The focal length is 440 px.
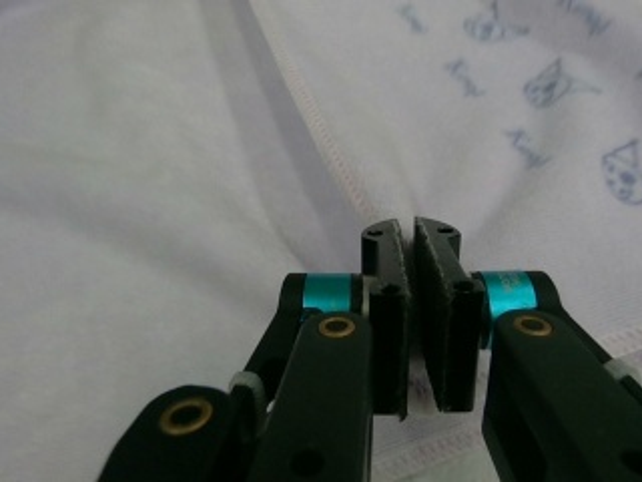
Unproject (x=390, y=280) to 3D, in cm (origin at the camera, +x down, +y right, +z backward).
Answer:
(0.8, 1.4, -8.7)

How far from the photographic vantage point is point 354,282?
3.54 inches

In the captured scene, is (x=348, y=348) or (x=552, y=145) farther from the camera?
(x=552, y=145)

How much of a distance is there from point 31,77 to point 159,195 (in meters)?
0.14

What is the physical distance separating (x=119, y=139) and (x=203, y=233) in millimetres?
80

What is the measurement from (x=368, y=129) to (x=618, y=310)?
0.12 meters

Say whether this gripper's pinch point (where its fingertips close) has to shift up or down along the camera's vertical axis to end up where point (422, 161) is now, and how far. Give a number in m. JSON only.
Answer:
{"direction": "up", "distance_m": 0.039}

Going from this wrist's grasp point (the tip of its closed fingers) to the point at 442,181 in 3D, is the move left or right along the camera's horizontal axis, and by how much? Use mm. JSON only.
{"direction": "right", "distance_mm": 29}

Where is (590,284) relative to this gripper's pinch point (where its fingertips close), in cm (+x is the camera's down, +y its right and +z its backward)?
(0.7, 6.6, -1.9)

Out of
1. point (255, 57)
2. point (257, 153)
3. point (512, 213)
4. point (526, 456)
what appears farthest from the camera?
point (255, 57)

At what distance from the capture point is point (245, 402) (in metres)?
0.06

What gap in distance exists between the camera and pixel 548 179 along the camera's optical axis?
6.25 inches

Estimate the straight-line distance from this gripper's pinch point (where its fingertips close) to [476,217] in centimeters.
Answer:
6.3

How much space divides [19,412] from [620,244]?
0.20 metres

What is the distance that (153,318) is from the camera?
0.513 ft

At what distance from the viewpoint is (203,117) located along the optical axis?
210mm

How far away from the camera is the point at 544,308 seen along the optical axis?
0.08 metres

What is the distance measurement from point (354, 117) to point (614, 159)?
10.6 cm

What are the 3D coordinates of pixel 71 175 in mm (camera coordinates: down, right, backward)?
(-30, -112, -207)

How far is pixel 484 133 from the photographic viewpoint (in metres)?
0.18

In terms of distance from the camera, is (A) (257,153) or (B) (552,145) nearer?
(B) (552,145)

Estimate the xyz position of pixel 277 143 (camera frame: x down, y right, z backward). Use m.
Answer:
(-0.042, -0.018, -0.192)

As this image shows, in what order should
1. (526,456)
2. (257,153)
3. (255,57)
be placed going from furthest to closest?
(255,57) → (257,153) → (526,456)

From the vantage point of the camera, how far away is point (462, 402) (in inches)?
3.33

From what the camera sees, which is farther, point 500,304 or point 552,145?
point 552,145

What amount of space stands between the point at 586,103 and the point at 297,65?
13.0 centimetres

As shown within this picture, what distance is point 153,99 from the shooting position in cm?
22.7
